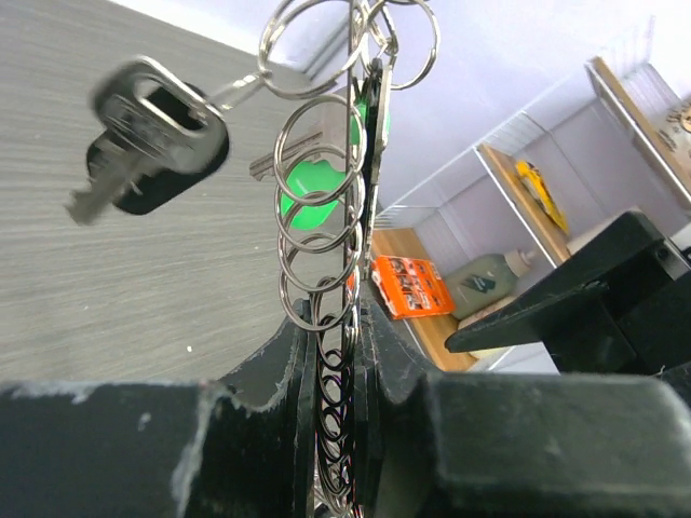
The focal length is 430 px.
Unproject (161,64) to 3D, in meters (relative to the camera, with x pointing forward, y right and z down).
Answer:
(0.595, -0.262, -0.279)

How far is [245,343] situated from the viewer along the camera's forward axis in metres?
0.452

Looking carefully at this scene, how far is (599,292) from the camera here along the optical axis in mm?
232

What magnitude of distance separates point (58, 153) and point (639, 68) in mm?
806

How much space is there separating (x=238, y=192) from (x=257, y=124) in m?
0.176

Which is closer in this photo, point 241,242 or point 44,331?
point 44,331

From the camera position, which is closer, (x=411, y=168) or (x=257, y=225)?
(x=257, y=225)

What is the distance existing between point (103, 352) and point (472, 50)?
74.1 centimetres

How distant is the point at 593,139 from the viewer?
690mm

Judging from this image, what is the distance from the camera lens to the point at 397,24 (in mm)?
826

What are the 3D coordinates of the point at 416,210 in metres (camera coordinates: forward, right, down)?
(0.789, 0.130, -0.094)

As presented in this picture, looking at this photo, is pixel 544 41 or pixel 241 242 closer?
pixel 241 242

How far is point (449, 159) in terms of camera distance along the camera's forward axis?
798mm

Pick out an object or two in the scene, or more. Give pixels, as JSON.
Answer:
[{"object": "keyring", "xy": [324, 221]}]

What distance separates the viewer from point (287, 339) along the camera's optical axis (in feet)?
0.343

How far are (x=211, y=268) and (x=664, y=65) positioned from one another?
726mm

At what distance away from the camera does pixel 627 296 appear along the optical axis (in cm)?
22.4

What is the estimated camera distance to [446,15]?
2.527ft
